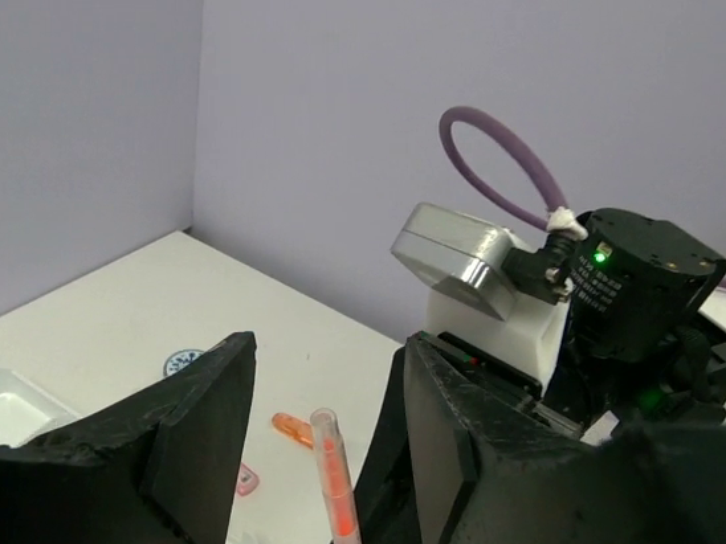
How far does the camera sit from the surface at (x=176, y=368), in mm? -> 586
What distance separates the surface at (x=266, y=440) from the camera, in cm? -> 62.0
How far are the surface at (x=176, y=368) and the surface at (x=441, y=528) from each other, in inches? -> 21.9
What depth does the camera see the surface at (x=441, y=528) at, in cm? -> 8.3
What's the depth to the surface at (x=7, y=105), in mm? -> 582
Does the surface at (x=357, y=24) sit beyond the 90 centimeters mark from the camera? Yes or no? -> no
